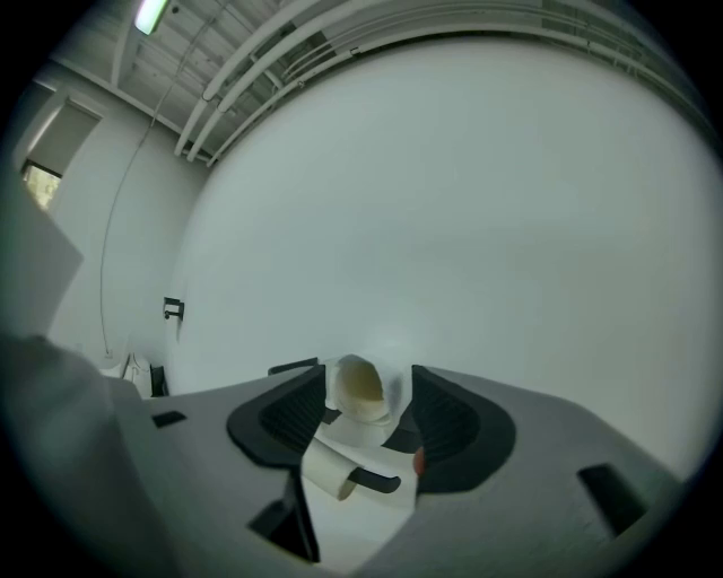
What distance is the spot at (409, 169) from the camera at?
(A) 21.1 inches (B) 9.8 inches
B
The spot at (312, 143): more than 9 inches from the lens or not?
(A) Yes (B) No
A
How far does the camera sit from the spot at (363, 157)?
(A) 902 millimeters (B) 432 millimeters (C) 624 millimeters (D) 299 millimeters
D
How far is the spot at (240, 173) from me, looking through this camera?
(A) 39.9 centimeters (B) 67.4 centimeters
B
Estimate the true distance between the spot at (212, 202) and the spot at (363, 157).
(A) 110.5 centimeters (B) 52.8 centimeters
A
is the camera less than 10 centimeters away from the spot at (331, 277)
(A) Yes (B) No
B
